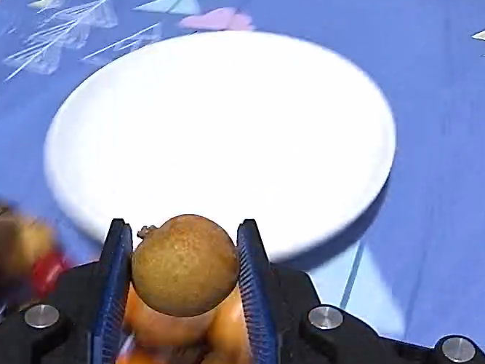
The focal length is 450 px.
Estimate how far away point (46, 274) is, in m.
0.25
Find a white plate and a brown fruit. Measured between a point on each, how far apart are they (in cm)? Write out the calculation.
White plate: at (228, 127), depth: about 36.8 cm
Brown fruit: at (184, 265), depth: about 10.7 cm
Gap in the image plane: about 4.7 cm
Depth gap = 36.8 - 10.7 = 26.1 cm
Straight-line distance = sqrt(gap in the image plane^2 + depth gap^2) = sqrt(4.7^2 + 26.1^2) = 26.5 cm
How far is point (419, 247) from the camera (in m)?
0.26
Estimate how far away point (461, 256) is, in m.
0.25
